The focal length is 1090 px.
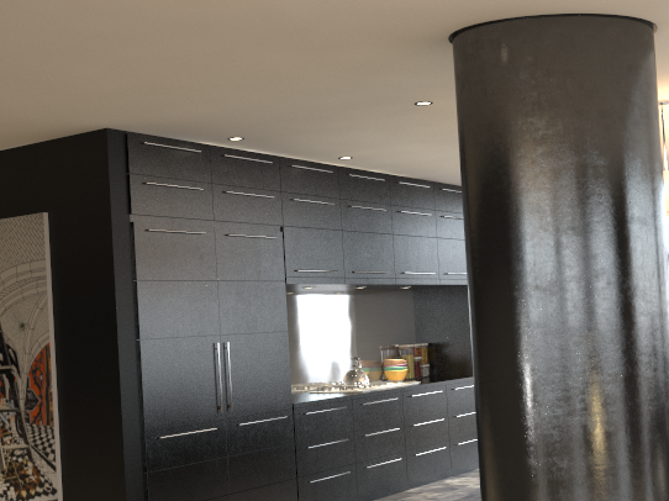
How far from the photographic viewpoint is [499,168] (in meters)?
4.45

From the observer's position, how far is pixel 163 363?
639 centimetres

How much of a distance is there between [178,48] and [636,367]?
2317 millimetres

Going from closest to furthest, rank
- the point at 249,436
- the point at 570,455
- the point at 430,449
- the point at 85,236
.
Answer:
the point at 570,455
the point at 85,236
the point at 249,436
the point at 430,449

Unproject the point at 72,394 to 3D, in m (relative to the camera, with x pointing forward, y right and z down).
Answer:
(6.33, -1.52, 0.84)

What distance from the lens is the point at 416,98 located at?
232 inches

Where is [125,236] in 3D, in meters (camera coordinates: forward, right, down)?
(6.26, -1.19, -0.08)

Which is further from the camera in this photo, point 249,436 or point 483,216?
point 249,436

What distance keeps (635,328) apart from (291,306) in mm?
4493

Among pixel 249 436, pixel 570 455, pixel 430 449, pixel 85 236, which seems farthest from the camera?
pixel 430 449

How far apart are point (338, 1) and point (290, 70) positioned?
1.05 metres

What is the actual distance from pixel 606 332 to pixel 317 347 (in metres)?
4.68

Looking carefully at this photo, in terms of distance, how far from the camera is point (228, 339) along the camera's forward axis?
689cm

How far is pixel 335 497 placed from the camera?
768 centimetres

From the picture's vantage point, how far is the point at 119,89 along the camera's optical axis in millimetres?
5325

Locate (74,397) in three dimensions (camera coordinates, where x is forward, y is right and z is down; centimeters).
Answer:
(632, -151, 86)

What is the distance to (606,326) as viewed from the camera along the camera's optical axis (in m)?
4.37

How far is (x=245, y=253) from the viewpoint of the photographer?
23.3 ft

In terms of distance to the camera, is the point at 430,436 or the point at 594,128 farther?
the point at 430,436

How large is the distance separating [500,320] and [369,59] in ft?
4.58

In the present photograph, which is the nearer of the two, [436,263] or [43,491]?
[43,491]

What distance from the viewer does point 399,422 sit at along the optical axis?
27.8 ft

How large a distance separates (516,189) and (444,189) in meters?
4.97
